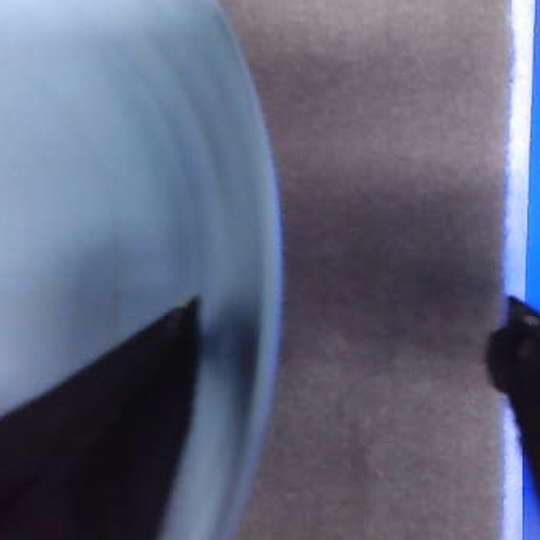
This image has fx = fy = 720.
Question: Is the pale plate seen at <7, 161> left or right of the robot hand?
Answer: The answer is left.

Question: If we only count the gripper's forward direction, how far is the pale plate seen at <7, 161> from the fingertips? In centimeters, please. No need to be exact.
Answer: 4 centimeters or so.

